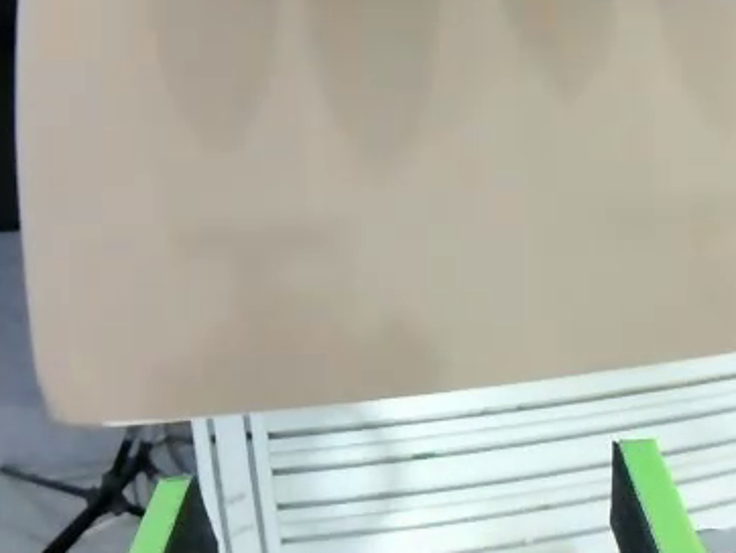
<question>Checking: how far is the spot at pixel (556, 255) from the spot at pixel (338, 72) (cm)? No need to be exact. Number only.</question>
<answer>18</answer>
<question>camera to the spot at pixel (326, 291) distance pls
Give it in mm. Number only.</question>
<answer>443</answer>
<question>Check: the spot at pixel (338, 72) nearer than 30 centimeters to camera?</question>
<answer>No.</answer>
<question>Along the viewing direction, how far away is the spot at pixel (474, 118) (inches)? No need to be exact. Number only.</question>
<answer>18</answer>
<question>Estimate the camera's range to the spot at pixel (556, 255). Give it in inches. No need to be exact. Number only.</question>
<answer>18</answer>
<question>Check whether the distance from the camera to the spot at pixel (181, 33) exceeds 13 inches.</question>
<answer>Yes.</answer>
